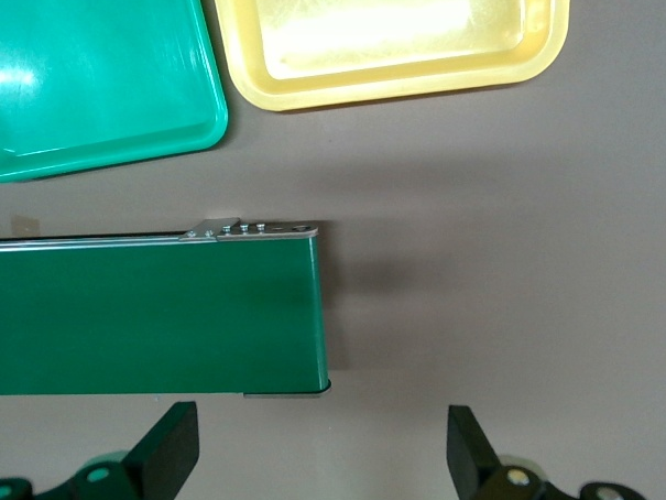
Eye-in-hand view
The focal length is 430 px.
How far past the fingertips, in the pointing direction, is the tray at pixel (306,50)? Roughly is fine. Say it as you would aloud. Twenty-two centimetres
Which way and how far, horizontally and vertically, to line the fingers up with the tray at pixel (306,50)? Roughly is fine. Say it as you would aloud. Left by three centimetres; up by twenty-one centimetres
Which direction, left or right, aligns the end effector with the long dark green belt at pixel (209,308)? Left
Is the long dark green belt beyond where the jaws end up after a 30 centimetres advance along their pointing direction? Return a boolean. False
